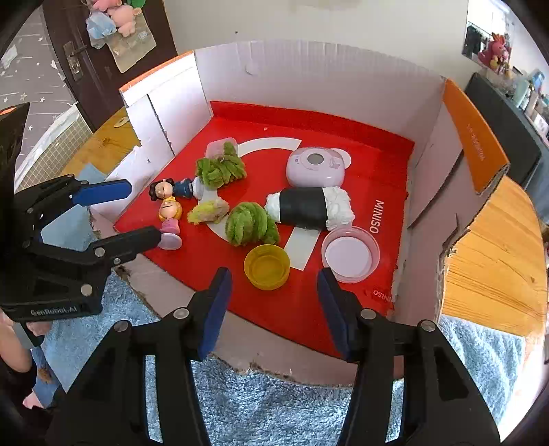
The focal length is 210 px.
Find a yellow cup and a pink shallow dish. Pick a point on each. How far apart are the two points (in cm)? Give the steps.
Yellow cup: pixel (267, 267), depth ≈ 13.9 cm
Pink shallow dish: pixel (350, 256), depth ≈ 13.8 cm
Offset across the image ≈ 5.8 cm
Depth offset = 13.9 − 13.8 = 0.1 cm
Distance = √(offset across the image² + depth offset²) = √(5.8² + 0.1²) = 5.8 cm
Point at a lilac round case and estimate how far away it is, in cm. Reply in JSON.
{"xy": [316, 166], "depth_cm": 16.7}
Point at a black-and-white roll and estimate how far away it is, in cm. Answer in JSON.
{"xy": [311, 206], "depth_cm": 15.3}
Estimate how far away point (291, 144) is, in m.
0.220
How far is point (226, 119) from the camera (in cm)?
25.9
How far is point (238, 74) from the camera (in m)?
0.201
